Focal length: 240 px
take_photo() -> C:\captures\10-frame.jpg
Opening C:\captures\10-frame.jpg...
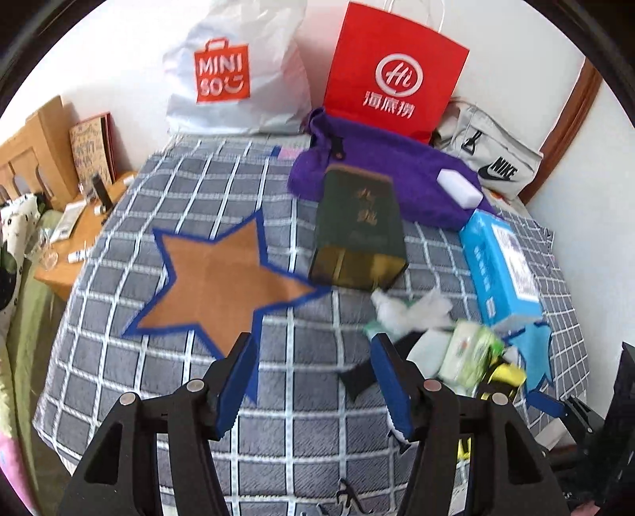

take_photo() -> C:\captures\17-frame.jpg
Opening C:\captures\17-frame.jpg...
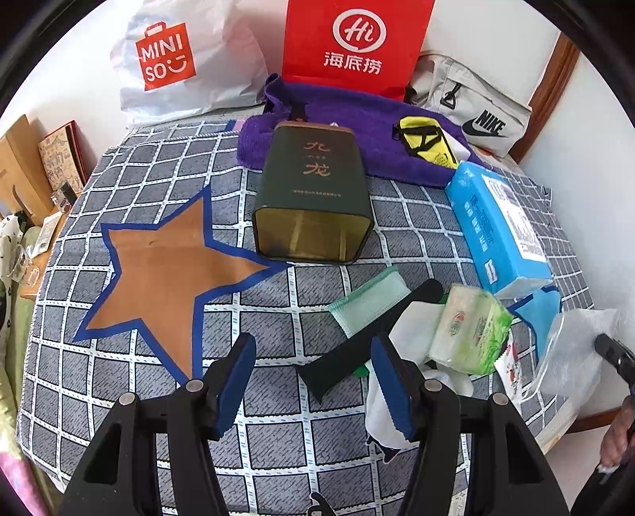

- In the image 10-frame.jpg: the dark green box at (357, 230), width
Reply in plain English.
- Probably around 8.0 cm.
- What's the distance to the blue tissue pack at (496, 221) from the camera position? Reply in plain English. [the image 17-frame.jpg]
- Roughly 19.0 cm.
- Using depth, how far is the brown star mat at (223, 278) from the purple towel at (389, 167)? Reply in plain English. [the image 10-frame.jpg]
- It's about 32.9 cm.
